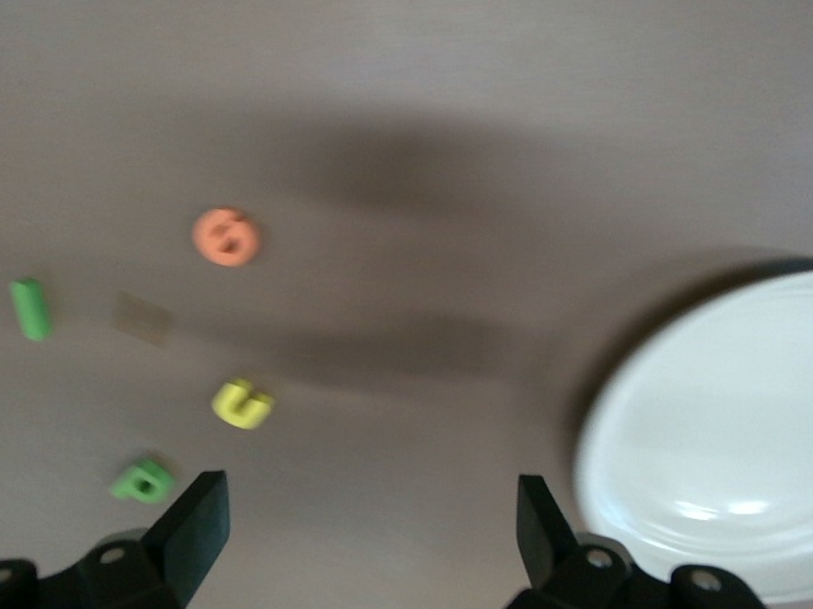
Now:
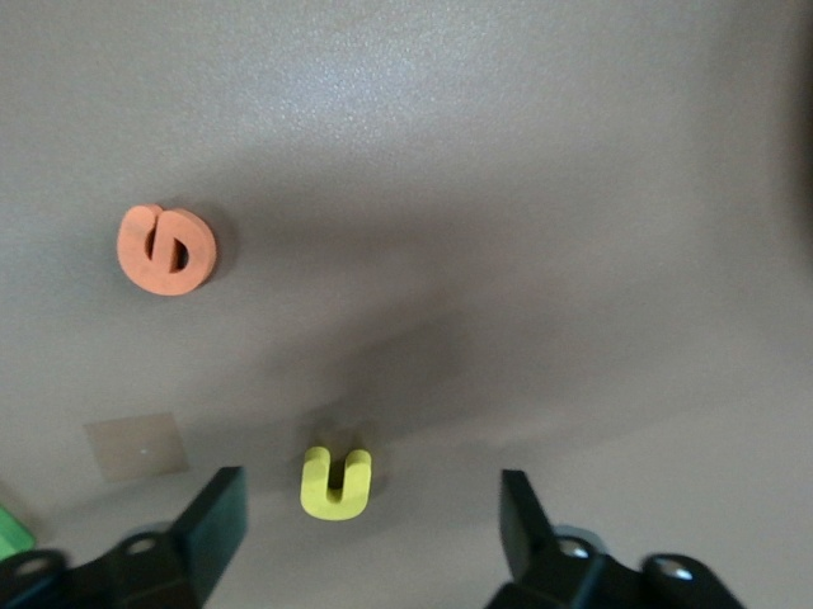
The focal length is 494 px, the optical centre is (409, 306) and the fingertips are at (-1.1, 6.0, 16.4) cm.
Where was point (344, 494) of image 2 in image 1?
[244, 412]
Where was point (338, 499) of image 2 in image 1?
[239, 413]
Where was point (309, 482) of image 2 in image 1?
[223, 395]
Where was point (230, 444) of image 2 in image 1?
[192, 354]
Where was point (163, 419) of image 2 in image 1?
[166, 314]
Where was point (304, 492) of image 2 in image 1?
[216, 398]
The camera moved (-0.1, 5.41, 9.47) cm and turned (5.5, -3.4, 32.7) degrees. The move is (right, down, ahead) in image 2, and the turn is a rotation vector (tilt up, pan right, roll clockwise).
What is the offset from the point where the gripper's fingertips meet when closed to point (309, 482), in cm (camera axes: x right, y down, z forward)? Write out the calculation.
Match in image 1: (223, 395)
Lens distortion: small
With the camera's turn undone = (223, 395) rotated by (-5.5, 3.4, -32.7) degrees = (340, 521)
Disparity in y = 521 - 482 = 39 px
Pixels from centre = 521 - 306 = 215 px
Depth = (focal length × move down - pixels from centre × move ahead) / disparity = (494 × 5.41 - 215 × 9.47) / 39 = (2672.54 - 2036.05) / 39 = 636.49 / 39 = 16.3 cm
Right of the camera = (x - centre x) × depth / focal length = (309 - 409) × 16.3 / 494 = -3.3 cm
Down from the camera = (y - centre y) × depth / focal length = (482 - 306) × 16.3 / 494 = 5.8 cm
Offset = (right, down, depth) - fingertips = (-3.3, 5.8, 16.3) - (-1.1, 6.0, 16.4) = (-2.2, -0.2, -0.1) cm
Between the fingers? maybe
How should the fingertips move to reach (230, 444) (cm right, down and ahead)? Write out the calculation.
Match in image 1: (192, 354)
Lens distortion: small
With the camera's turn undone = (192, 354) rotated by (-5.5, 3.4, -32.7) degrees = (293, 501)
Disparity in x = 293 - 230 = 63 px
Pixels from centre = 293 - 409 = -116 px
Depth = (focal length × move right - pixels from centre × move ahead) / disparity = (494 × (-0.1) - (-116) × 9.47) / 63 = (-49.4 - (-1098.52)) / 63 = 1049.12 / 63 = 16.7 cm
Right of the camera = (x - centre x) × depth / focal length = (230 - 409) × 16.7 / 494 = -6.1 cm
Down from the camera = (y - centre y) × depth / focal length = (444 - 306) × 16.7 / 494 = 4.7 cm
Offset = (right, down, depth) - fingertips = (-6.1, 4.7, 16.7) - (-1.1, 6.0, 16.4) = (-5.0, -1.3, 0.3) cm
Between the fingers? no
